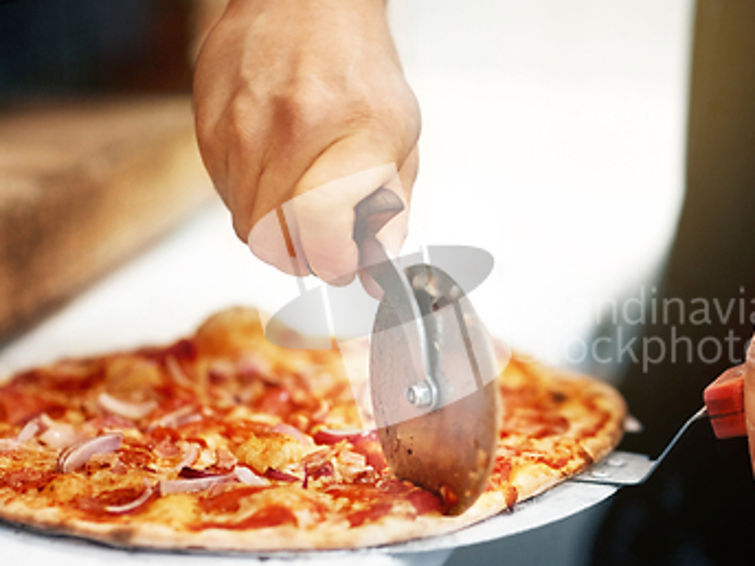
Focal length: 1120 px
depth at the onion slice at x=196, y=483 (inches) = 20.0
